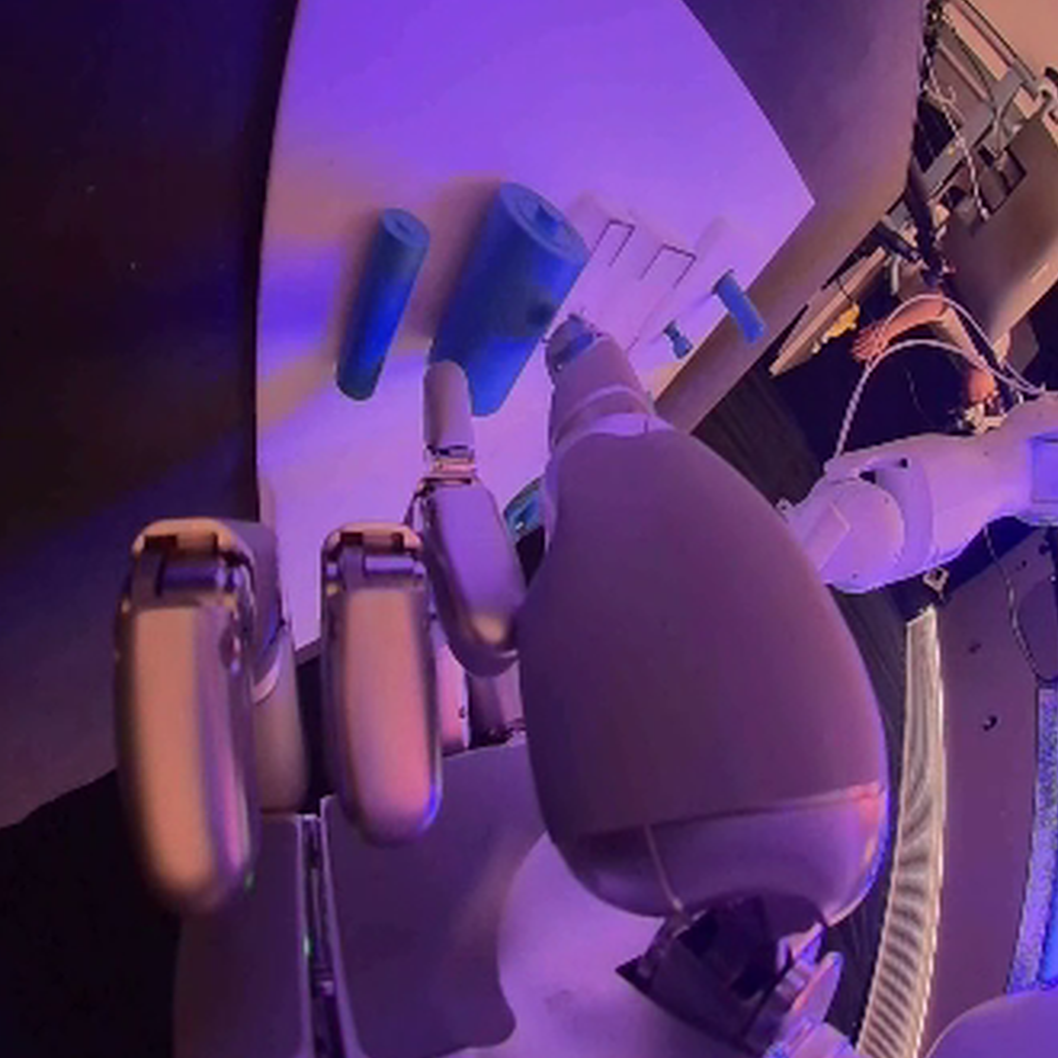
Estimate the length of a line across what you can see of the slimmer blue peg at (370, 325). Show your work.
True size: about 4.8 cm
Endpoints: (347, 396), (408, 214)
Size in pixels = sqrt((408 - 347)^2 + (396 - 214)^2) = 192 px
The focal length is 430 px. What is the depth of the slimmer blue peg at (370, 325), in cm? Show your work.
Depth = focal length * true size / size in pixels = 430 * 4.8 / 192 = 10.8 cm
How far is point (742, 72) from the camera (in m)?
0.135
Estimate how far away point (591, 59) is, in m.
0.101
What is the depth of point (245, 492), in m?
0.146
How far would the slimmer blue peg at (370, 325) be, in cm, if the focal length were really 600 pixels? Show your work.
Depth = focal length * true size / size in pixels = 600 * 4.8 / 192 = 15.0 cm
